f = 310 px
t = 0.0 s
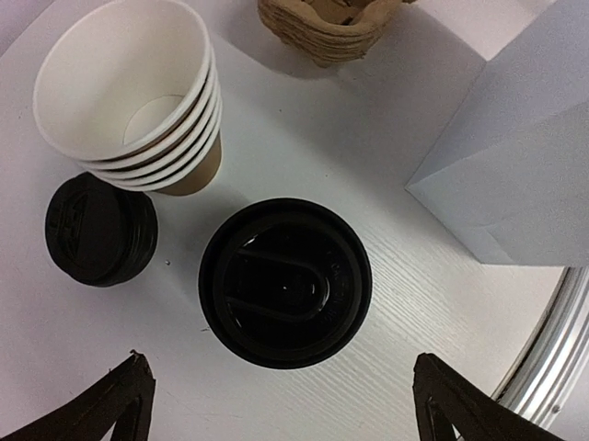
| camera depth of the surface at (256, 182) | 252 millimeters |
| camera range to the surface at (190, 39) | 129 millimeters |
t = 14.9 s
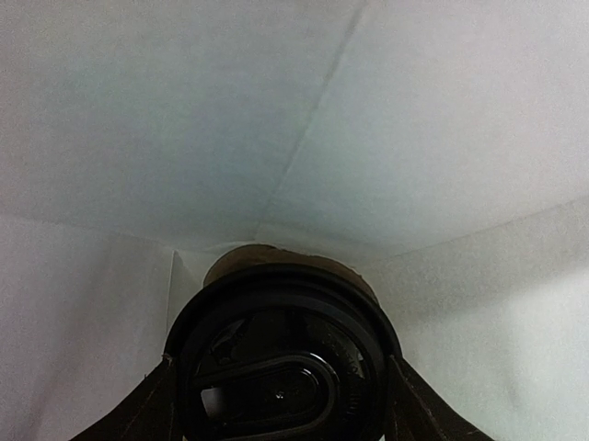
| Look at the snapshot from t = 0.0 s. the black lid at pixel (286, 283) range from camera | 144 millimeters |
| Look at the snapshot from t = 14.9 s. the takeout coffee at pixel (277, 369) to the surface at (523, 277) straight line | 138 millimeters |
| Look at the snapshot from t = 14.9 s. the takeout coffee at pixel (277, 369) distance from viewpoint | 89 millimeters |
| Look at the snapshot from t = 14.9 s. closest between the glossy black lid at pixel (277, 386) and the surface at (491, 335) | The glossy black lid at pixel (277, 386) |
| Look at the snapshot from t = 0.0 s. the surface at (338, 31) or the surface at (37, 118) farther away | The surface at (338, 31) |
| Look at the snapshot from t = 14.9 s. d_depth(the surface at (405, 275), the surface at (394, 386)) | 102 millimeters |
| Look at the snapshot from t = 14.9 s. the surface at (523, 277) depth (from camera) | 133 millimeters |
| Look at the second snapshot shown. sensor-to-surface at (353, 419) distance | 84 millimeters |
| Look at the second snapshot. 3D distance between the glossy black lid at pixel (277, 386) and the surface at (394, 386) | 36 millimeters |
